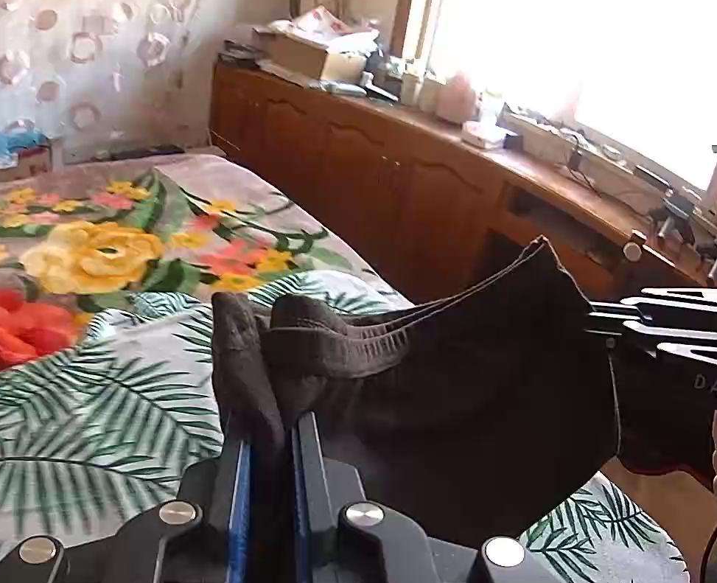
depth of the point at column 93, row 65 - 144cm
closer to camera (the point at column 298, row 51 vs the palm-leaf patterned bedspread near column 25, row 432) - The palm-leaf patterned bedspread near column 25, row 432
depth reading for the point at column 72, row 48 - 135cm
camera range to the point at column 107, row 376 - 28cm
